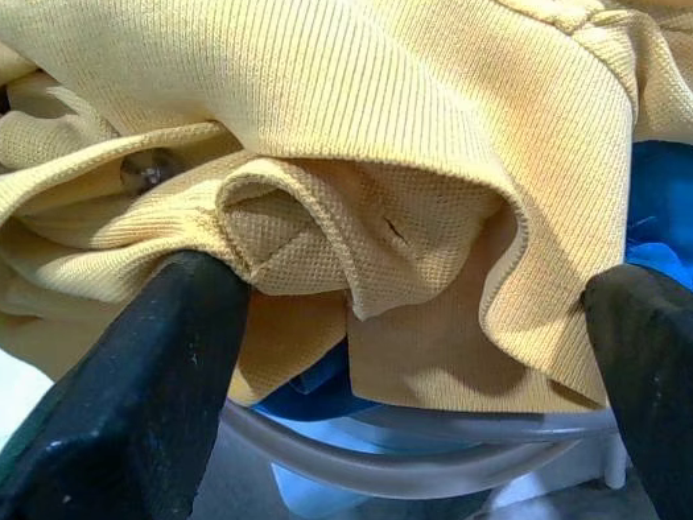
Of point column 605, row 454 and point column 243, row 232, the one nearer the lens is point column 243, row 232.
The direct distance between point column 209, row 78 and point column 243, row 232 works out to 1.0 in.
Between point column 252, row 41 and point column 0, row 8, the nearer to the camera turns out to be point column 252, row 41.
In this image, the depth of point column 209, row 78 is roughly 3.5 in.
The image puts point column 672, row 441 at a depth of 2.8 in.
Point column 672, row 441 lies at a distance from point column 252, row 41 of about 3.3 in.
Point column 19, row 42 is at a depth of 4.3 in.
